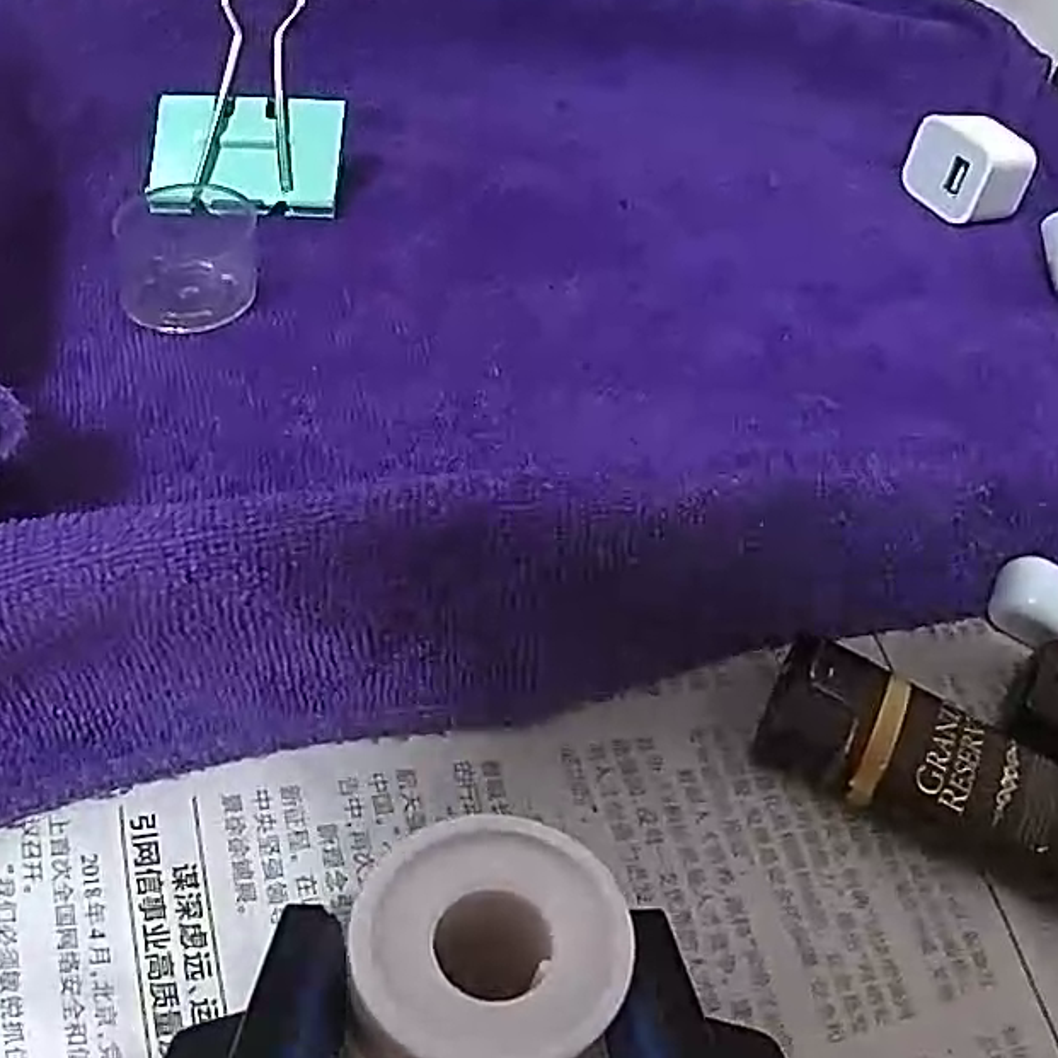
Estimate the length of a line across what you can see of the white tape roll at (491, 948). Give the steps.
True span ≈ 2.8 cm
Opposite edges: (350, 975), (631, 975)
Span in the image = 631 - 350 = 281 px
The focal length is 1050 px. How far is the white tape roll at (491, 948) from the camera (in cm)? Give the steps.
Distance = focal length · true span / span in the image = 1050 · 2.8 / 281 = 10.5 cm
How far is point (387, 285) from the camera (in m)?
0.197
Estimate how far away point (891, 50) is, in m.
0.280
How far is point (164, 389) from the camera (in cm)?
17.3
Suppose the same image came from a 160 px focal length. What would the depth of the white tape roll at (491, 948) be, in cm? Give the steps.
Distance = focal length · true span / span in the image = 160 · 2.8 / 281 = 1.6 cm
